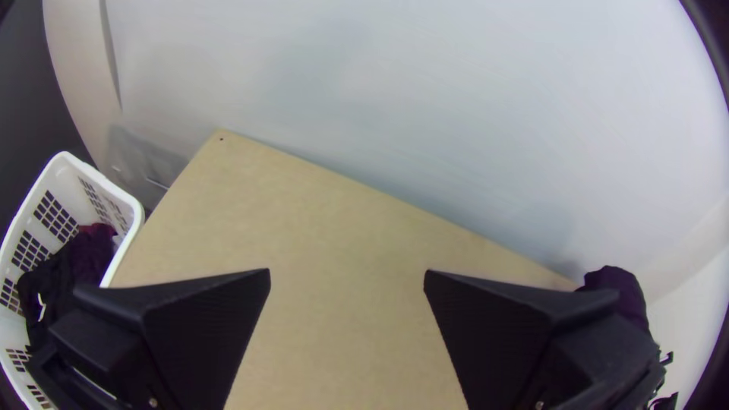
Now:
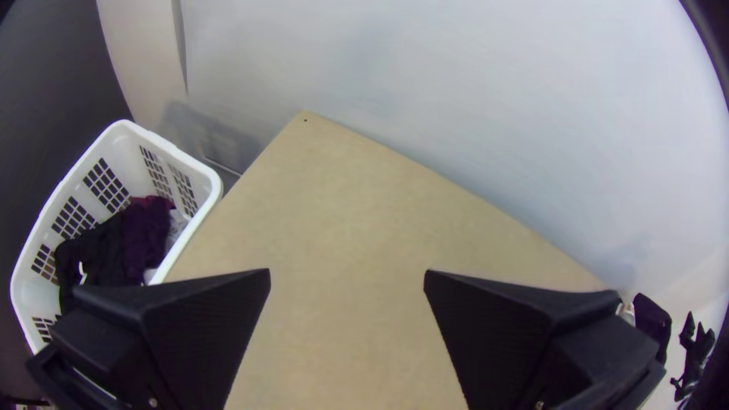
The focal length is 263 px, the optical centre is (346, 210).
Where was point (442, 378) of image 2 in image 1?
[369, 399]
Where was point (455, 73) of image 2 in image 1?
[361, 74]
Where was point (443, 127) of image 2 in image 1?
[358, 134]
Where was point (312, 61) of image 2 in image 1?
[221, 79]
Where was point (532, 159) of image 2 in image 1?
[463, 158]
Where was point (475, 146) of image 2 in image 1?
[396, 149]
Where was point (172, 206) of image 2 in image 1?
[114, 233]
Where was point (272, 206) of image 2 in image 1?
[186, 232]
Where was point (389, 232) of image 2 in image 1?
[302, 251]
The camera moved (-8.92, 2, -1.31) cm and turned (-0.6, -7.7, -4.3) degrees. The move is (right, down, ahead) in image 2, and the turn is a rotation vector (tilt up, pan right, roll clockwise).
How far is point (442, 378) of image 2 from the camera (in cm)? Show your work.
Same point in image 1: (369, 399)
Lens distortion: too large to triangulate
Estimated depth ≈ 31.3 cm
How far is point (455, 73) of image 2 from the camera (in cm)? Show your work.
Same point in image 1: (361, 74)
Lens distortion: too large to triangulate
Estimated depth ≈ 34.9 cm
